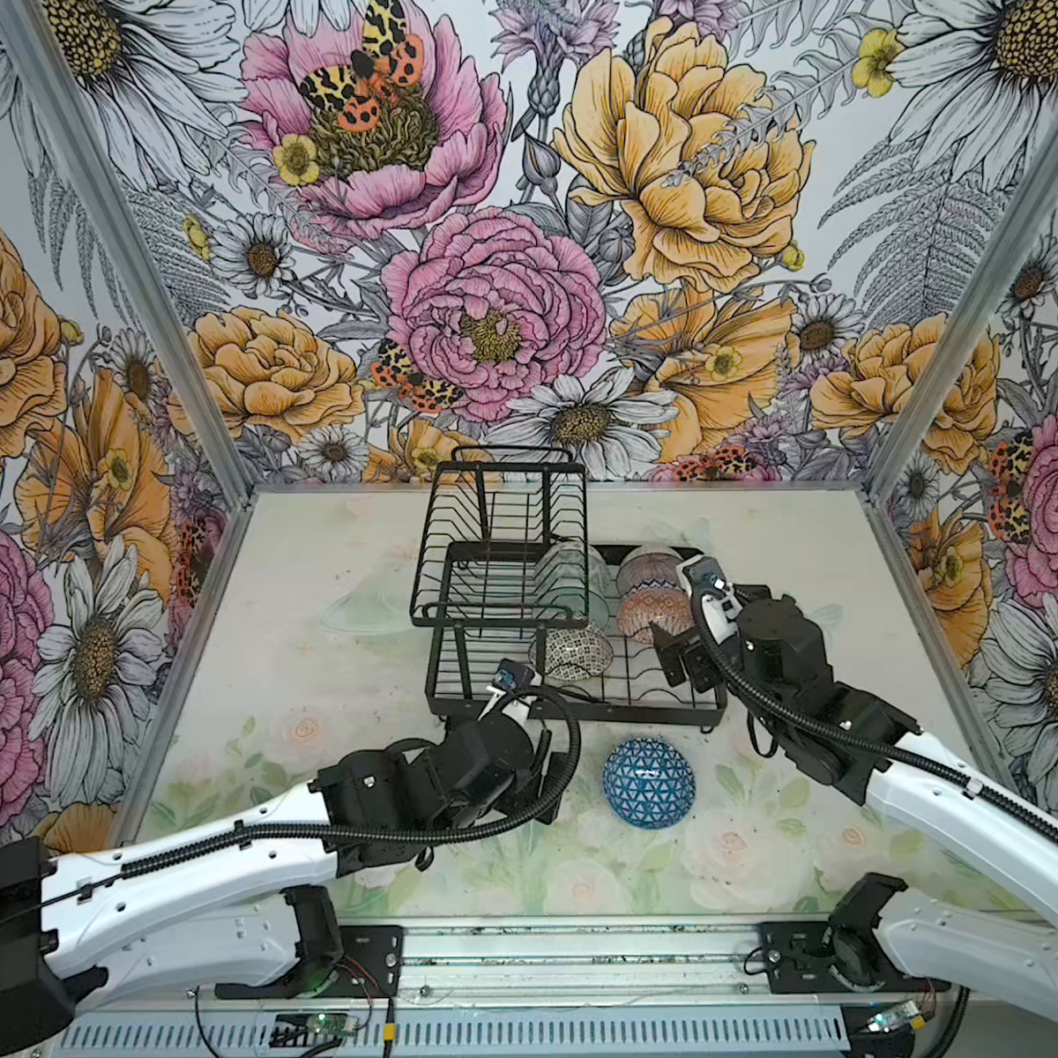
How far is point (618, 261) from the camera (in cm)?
95.9
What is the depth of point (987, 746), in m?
0.976
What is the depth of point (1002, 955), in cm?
53.6
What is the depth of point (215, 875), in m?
0.460
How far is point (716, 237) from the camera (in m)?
0.932
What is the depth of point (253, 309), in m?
1.005
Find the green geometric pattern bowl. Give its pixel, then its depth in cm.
(577, 578), 79.1 cm
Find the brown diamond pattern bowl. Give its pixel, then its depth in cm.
(579, 651), 99.1 cm
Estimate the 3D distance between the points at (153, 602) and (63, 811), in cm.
31.0
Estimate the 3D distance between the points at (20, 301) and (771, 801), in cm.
107.4
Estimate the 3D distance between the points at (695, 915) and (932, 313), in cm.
92.2
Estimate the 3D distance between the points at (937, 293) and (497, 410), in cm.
69.3
